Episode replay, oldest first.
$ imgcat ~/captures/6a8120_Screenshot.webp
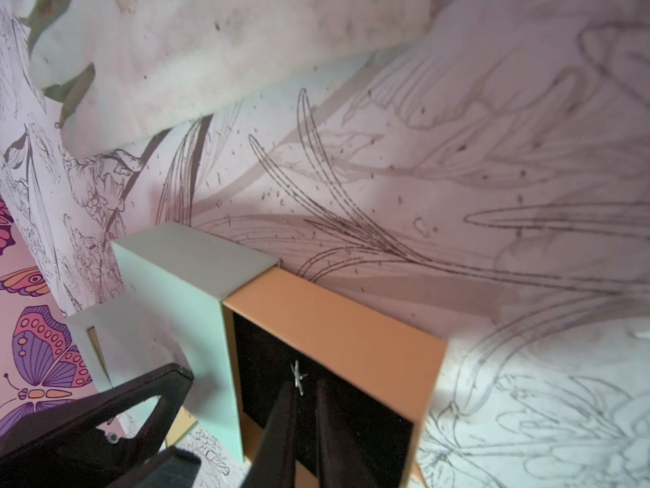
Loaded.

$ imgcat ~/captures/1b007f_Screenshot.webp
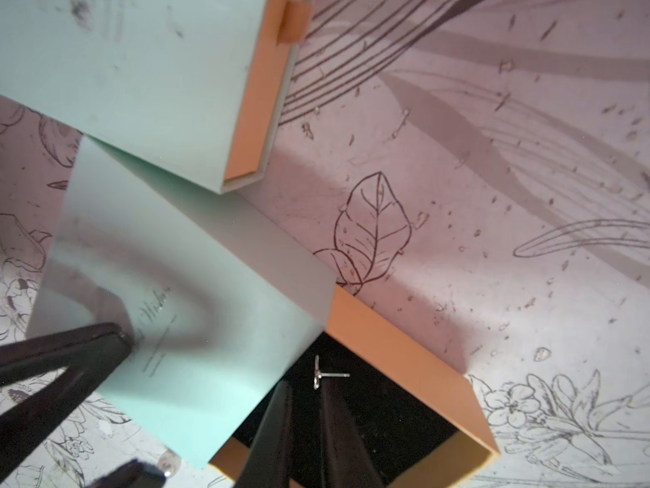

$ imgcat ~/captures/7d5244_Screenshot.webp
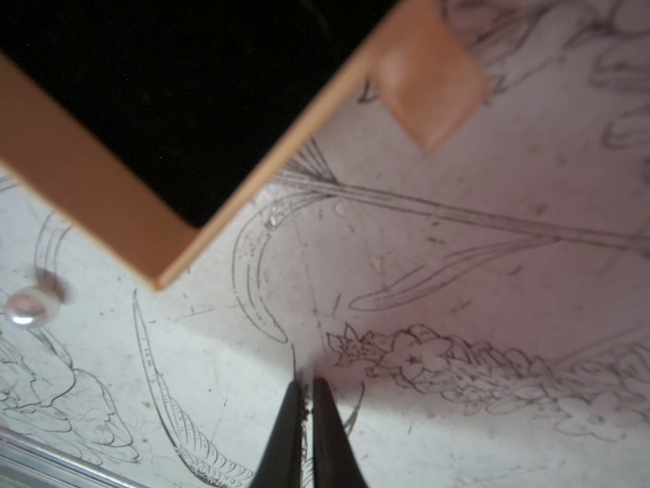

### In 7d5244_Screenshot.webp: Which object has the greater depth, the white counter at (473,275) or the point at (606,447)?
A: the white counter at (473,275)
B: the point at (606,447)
B

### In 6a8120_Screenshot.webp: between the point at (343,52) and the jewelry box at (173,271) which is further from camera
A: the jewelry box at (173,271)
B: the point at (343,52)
A

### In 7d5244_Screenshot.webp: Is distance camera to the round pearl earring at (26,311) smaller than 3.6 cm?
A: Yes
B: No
B

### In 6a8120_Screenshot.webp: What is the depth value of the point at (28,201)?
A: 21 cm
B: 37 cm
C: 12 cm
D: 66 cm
B

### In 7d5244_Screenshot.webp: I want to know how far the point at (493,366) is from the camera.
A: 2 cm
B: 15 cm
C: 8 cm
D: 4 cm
C

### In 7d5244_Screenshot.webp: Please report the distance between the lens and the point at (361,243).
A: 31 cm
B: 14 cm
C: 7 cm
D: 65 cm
C

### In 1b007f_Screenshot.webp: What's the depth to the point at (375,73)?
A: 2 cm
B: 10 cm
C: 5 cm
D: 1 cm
B

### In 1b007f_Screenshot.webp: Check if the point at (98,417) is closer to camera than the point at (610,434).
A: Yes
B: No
B

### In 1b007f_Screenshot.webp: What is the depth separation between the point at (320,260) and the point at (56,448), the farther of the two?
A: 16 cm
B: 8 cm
B

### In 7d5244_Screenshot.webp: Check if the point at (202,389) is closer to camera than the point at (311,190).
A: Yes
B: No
B

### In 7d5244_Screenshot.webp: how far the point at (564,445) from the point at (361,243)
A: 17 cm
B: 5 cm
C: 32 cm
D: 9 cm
D

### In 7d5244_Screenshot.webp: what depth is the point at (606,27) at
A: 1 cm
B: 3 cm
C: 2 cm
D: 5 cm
D

